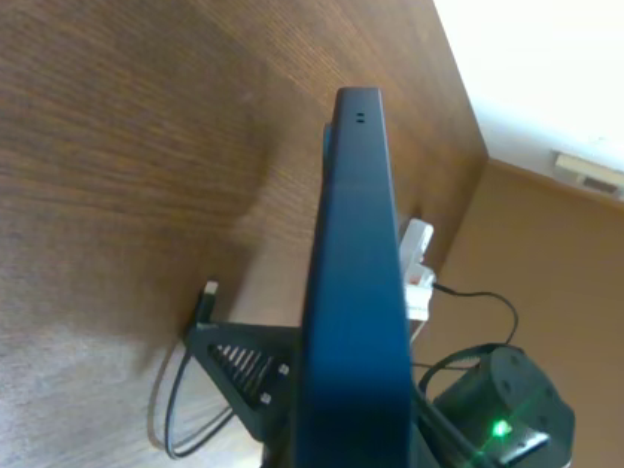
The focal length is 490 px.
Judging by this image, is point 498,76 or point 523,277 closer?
point 498,76

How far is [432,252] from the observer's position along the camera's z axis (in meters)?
0.880

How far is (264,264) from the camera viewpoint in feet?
1.207

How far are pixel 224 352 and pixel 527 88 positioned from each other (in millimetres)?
445

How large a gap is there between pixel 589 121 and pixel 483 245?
1.608 ft

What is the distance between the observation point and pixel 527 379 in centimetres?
27.4

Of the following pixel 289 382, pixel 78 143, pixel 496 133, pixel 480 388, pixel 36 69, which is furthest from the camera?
pixel 496 133

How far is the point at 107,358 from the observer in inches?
10.45

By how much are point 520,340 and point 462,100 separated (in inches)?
21.59

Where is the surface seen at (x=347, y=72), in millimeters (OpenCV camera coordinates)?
(27, -121, 362)

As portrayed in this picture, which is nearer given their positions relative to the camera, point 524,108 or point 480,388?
point 480,388

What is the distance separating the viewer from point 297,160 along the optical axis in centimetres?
35.1

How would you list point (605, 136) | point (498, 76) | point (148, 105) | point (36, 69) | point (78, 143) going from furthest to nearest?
point (605, 136) → point (498, 76) → point (148, 105) → point (78, 143) → point (36, 69)

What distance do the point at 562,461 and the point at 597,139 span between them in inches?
19.55

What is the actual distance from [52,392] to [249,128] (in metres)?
0.171

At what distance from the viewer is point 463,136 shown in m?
0.736

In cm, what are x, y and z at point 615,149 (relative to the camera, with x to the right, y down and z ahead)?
(41.3, -11.5, 61.7)

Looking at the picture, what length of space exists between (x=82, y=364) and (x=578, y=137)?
0.643m

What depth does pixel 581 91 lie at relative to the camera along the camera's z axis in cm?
48.4

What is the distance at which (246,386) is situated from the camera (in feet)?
0.998

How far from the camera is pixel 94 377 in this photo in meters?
0.263

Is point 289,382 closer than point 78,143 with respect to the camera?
No

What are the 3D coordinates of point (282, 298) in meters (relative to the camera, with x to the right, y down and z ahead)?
(-0.024, 0.055, 0.415)
